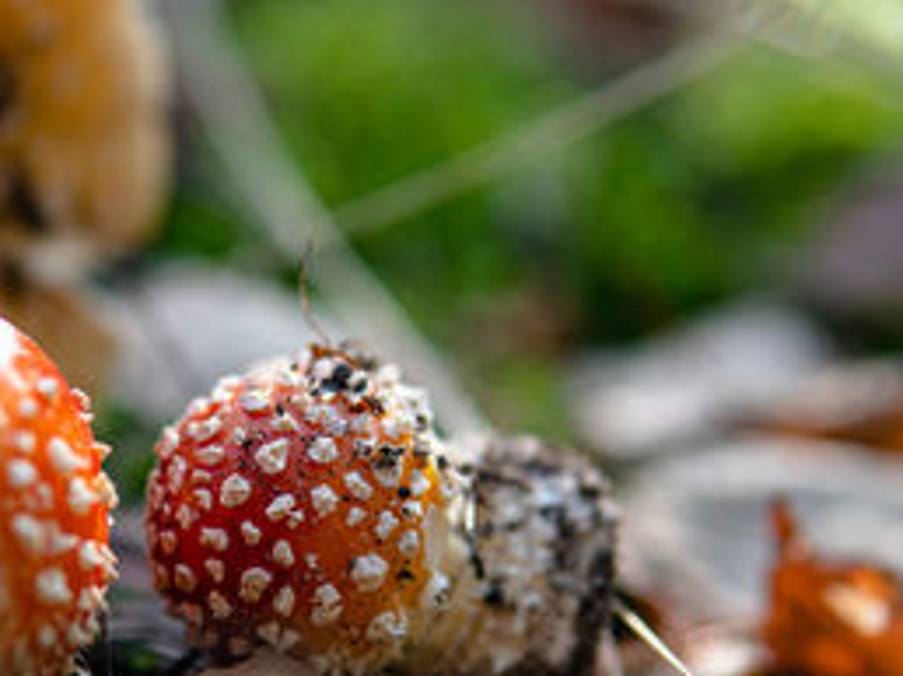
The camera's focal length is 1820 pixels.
Please work out how wide the fly agaric mushroom near [376, 534] is. Tell me briefly. In reality, the fly agaric mushroom near [376, 534] is 3.5 centimeters wide.
How long is the fly agaric mushroom near [376, 534] from one end to the other? Tell me briefly. Measured along its longest side, the fly agaric mushroom near [376, 534] is about 5.5 centimeters.
How far does the thin twig near [540, 134] sit from the fly agaric mushroom near [376, 534]? Tell me briefly. From the fly agaric mushroom near [376, 534] to the thin twig near [540, 134] it is 13.1 centimeters.
